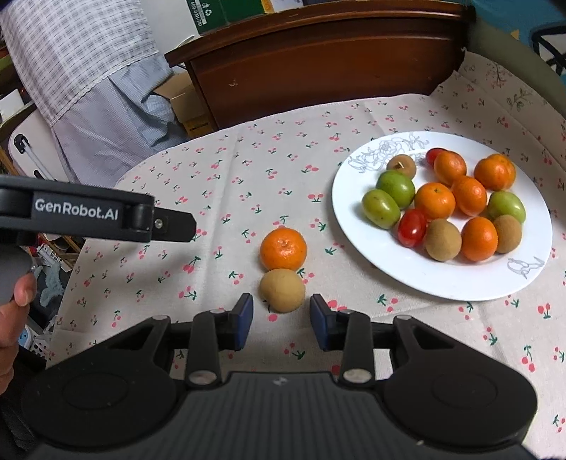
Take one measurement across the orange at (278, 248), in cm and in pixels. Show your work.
True size: about 3.2 cm
Opposite edges: (260, 248), (306, 249)
Size in the image = sqrt((306 - 260)^2 + (249 - 248)^2) = 46 px
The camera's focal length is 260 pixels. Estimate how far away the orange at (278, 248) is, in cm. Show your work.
Depth = focal length * true size / size in the image = 260 * 3.2 / 46 = 18.1 cm
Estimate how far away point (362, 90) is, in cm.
34.9
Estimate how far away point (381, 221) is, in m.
0.176
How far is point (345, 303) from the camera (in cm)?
16.2
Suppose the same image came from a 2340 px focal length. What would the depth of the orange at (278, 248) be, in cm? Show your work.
Depth = focal length * true size / size in the image = 2340 * 3.2 / 46 = 162.8 cm
